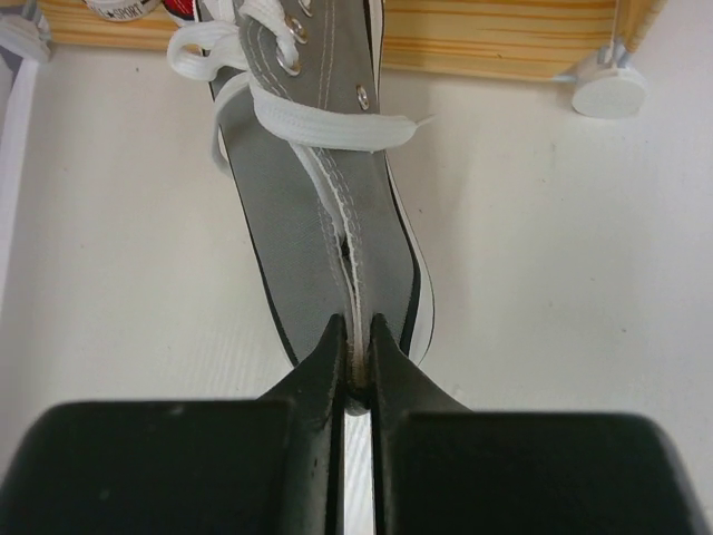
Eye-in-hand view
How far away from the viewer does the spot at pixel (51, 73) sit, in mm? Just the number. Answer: 333
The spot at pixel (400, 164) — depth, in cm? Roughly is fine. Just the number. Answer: 27
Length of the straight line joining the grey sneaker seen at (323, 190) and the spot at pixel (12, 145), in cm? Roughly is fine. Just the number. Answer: 31
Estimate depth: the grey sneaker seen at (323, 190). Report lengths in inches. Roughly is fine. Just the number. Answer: 5
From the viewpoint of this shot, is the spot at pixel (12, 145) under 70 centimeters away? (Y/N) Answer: Y
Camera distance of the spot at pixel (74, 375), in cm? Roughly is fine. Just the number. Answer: 28
